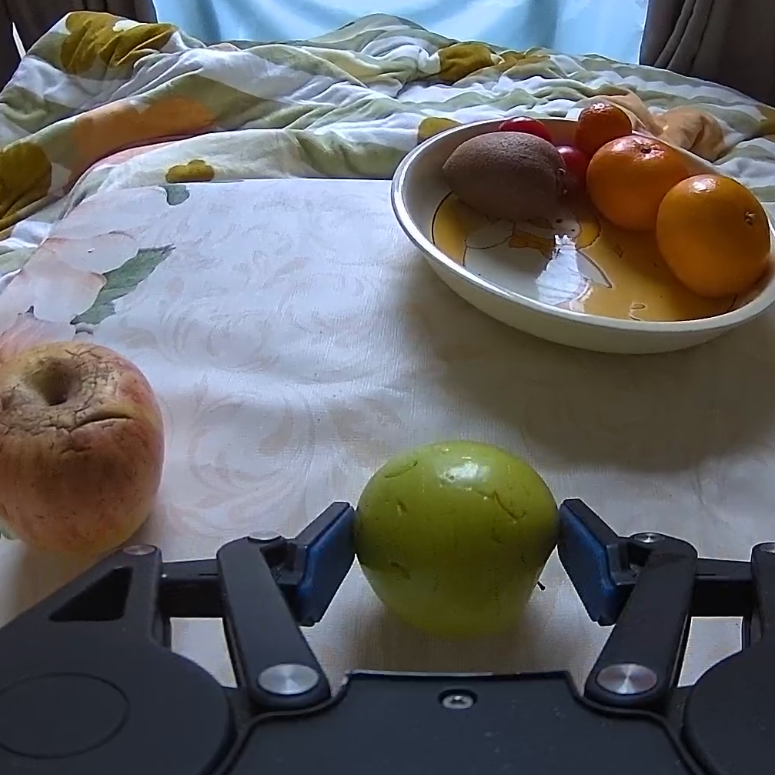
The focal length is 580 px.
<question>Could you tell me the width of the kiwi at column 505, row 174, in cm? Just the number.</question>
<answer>6.2</answer>
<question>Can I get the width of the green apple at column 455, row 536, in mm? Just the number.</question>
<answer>46</answer>
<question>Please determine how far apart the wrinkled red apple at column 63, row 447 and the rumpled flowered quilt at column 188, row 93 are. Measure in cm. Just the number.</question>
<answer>80.3</answer>
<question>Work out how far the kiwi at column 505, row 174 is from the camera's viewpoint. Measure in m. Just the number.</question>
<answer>0.269</answer>
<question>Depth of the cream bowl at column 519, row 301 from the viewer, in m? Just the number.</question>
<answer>0.204</answer>
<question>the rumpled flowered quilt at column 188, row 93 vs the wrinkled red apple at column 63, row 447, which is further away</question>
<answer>rumpled flowered quilt</answer>
